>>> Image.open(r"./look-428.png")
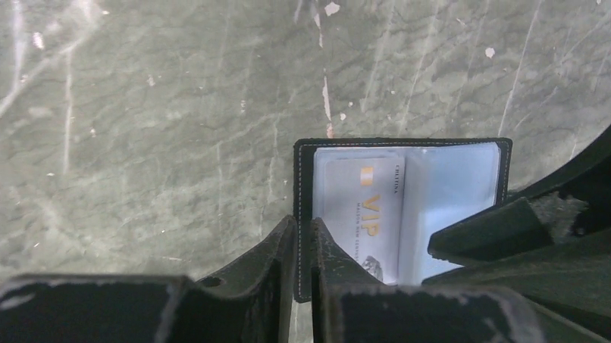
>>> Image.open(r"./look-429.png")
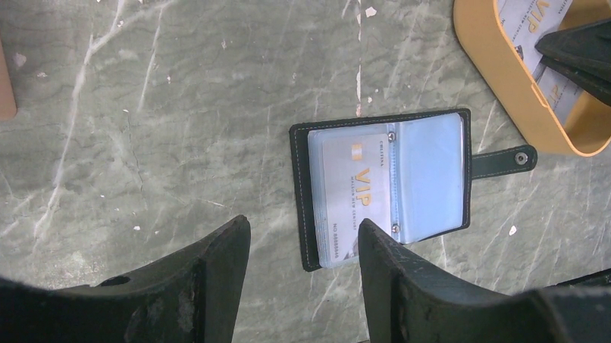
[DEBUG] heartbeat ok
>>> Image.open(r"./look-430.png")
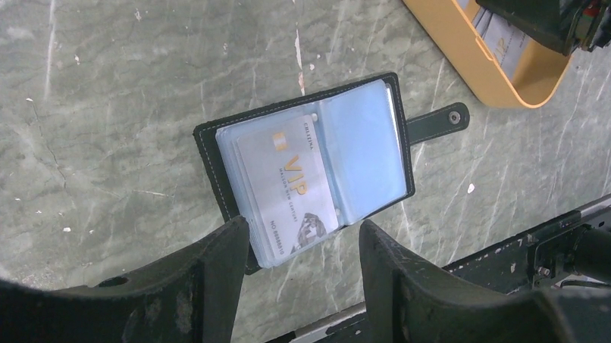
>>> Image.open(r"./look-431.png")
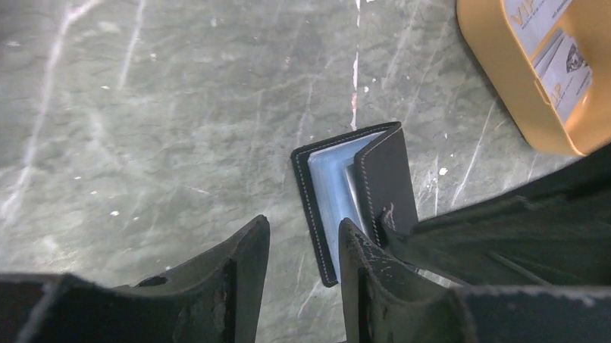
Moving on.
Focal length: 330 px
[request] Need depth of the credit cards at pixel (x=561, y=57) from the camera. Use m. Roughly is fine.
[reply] 0.28 m
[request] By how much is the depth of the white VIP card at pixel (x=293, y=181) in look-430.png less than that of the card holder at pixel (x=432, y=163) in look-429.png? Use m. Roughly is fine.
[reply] 0.04 m
